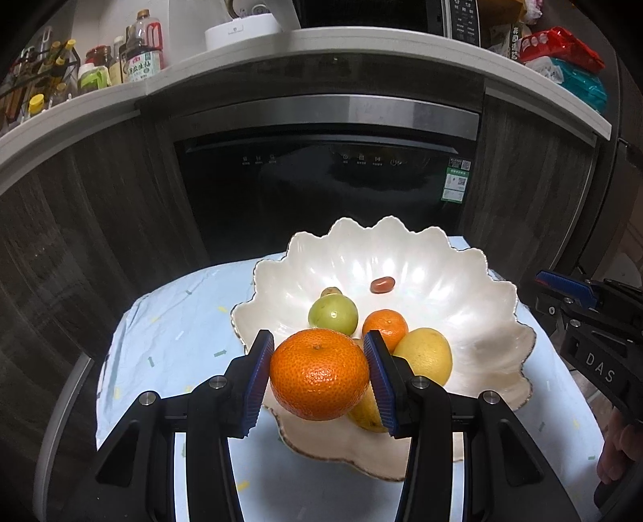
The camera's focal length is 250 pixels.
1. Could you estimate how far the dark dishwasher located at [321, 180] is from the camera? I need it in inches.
The dark dishwasher located at [321, 180] sits 16.9 inches from the camera.
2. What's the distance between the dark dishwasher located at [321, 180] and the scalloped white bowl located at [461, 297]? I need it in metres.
Straight-line distance, the dark dishwasher located at [321, 180] to the scalloped white bowl located at [461, 297]: 0.308 metres.
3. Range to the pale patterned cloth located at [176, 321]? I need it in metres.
Seen from the camera, the pale patterned cloth located at [176, 321] lies at a depth of 0.273 metres.
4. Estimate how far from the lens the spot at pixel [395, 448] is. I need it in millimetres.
The range from the camera to the spot at pixel [395, 448] is 152 millimetres.
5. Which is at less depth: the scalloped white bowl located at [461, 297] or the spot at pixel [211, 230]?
Between the scalloped white bowl located at [461, 297] and the spot at pixel [211, 230], the one that comes first in depth is the scalloped white bowl located at [461, 297].
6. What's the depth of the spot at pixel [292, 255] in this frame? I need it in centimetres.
From the lens, the spot at pixel [292, 255] is about 27.3 centimetres away.
